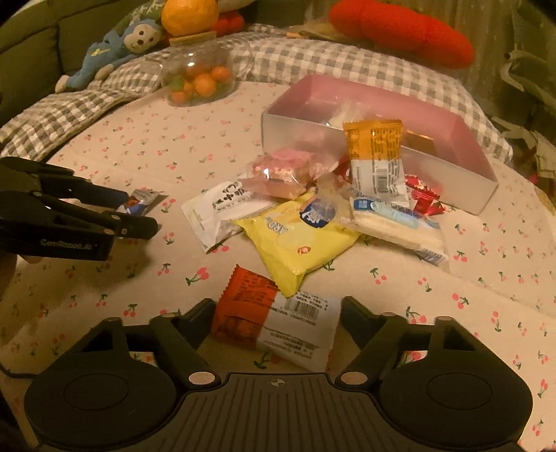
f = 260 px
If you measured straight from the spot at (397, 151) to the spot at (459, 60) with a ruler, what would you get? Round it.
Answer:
Straight line: 51 cm.
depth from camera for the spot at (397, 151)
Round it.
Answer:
I'd say 18 cm.
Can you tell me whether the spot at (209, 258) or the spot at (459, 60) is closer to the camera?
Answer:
Looks like the spot at (209, 258).
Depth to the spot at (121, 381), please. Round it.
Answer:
It's 5 cm away.
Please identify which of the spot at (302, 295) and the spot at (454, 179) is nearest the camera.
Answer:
That's the spot at (302, 295).
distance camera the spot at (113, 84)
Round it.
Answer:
It's 45 cm away.
